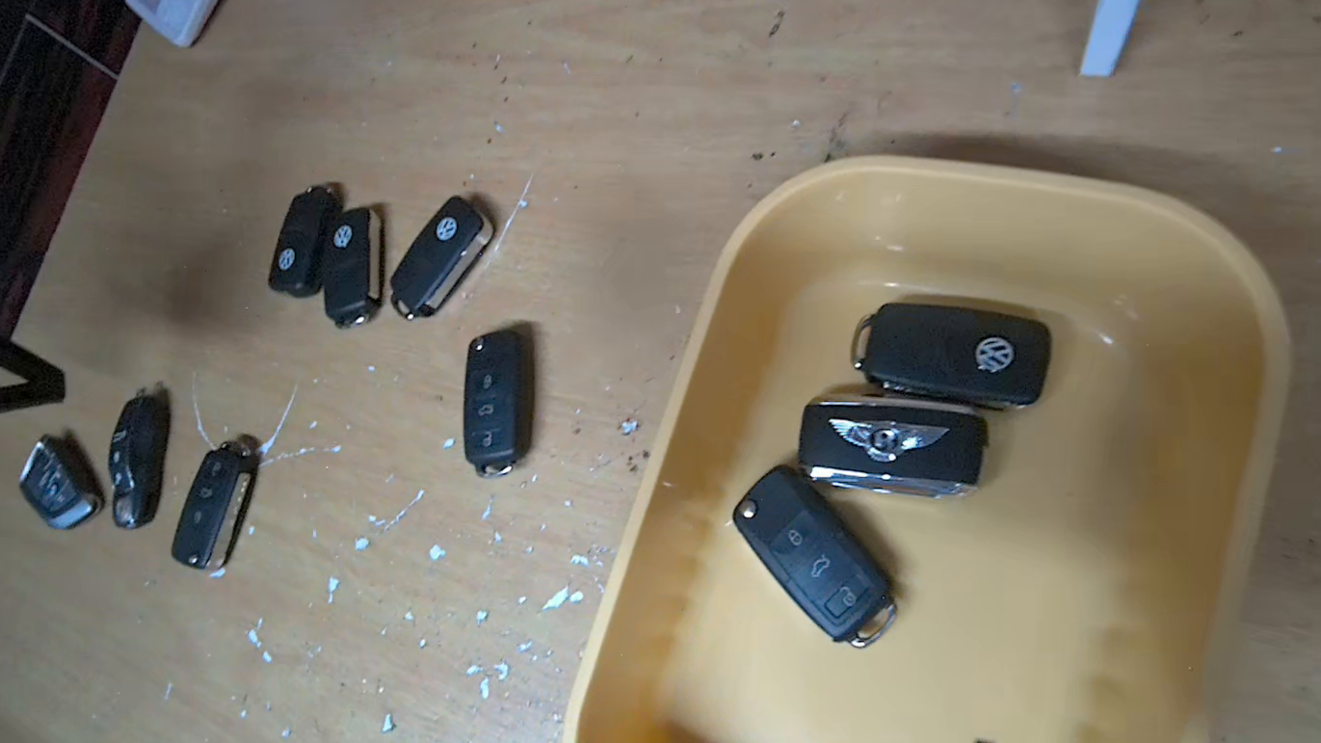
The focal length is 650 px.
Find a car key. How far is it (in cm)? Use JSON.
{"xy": [791, 527], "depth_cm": 25.2}
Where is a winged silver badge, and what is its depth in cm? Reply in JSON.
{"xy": [887, 438], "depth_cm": 24.5}
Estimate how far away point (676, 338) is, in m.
0.310
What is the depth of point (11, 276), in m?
0.578
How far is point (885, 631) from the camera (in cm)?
24.8
